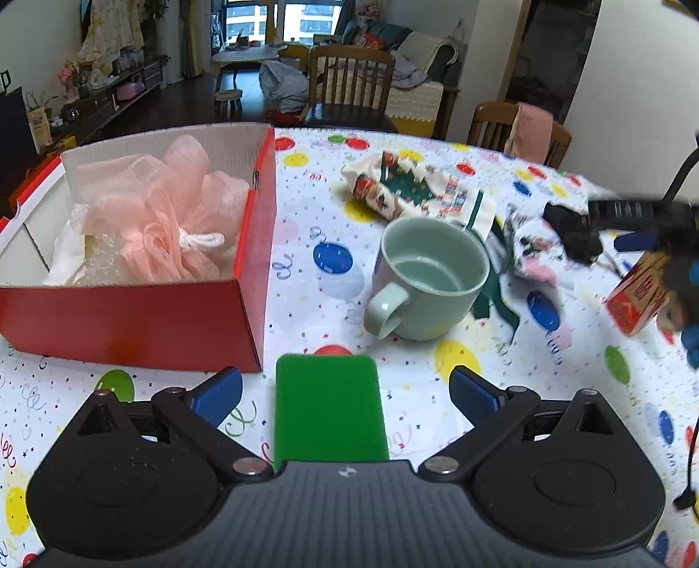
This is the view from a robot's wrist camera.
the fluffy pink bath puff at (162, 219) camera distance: 19.6 cm
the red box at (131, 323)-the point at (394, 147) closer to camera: the red box at (131, 323)
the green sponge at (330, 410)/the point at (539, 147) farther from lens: the point at (539, 147)
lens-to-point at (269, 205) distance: 29.4 cm
